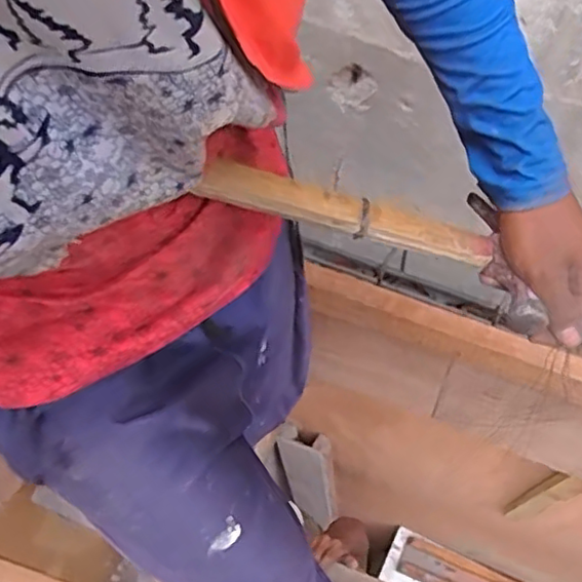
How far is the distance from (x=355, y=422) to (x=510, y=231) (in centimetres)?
125.7

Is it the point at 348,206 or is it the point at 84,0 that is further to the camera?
the point at 348,206

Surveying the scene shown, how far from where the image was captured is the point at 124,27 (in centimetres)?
24.1

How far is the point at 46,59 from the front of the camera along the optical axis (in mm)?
257

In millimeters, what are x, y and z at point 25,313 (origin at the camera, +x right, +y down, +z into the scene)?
(-188, 20, 486)

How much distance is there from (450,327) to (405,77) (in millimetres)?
268

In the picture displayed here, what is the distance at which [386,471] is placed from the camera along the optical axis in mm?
1800

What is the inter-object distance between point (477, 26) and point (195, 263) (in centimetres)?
26.8

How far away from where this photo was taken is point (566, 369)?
26.33 inches

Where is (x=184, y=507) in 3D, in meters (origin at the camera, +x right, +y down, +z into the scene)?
(-0.085, 0.175, 0.504)

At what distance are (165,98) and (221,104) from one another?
2.9 centimetres

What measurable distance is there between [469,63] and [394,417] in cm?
122.7

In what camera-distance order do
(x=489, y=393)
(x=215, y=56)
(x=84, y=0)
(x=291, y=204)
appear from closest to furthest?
(x=84, y=0)
(x=215, y=56)
(x=291, y=204)
(x=489, y=393)

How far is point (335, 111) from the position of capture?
80.1 cm

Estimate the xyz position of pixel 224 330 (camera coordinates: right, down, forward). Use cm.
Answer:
(-5.7, 3.8, 58.1)

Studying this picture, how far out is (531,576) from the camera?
2204 mm

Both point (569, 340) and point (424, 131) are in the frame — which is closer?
point (569, 340)

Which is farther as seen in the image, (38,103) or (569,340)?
(569,340)

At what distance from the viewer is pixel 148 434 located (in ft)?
1.644

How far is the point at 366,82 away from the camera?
0.741m

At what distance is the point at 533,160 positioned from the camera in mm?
439

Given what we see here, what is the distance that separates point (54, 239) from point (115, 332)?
0.613ft

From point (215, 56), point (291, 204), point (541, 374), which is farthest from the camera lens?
point (541, 374)
